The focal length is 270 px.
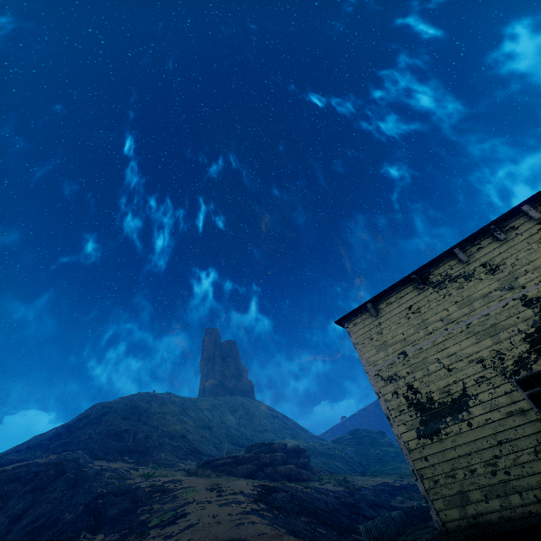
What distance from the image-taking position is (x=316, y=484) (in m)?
26.6

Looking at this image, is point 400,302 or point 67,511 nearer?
point 400,302

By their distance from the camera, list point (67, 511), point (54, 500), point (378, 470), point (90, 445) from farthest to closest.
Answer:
point (378, 470)
point (90, 445)
point (54, 500)
point (67, 511)

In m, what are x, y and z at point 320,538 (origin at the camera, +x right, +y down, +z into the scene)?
(2.65, 14.09, 14.25)

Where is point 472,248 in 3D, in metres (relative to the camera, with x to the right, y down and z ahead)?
(6.30, -0.70, 8.42)

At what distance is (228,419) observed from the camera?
59.9 meters

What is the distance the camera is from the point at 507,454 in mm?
6246

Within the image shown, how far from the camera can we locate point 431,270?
9008 mm

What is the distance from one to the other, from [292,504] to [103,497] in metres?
13.2

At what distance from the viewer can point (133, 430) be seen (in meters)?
35.2

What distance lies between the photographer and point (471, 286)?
8047 mm

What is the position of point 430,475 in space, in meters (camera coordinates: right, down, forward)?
(4.15, 5.32, 7.02)

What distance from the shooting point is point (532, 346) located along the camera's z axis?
665cm

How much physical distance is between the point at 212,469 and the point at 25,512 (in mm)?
14898

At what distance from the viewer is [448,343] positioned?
310 inches

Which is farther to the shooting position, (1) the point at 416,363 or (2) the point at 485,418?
(1) the point at 416,363

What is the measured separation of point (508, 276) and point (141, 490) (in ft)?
83.7

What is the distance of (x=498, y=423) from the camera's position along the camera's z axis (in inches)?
258

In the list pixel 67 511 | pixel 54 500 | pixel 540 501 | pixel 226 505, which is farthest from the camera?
pixel 54 500

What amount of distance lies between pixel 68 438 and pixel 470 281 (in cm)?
4564

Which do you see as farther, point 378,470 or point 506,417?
point 378,470

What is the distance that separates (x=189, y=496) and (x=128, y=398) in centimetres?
3292

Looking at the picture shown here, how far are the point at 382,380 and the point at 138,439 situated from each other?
36794 mm
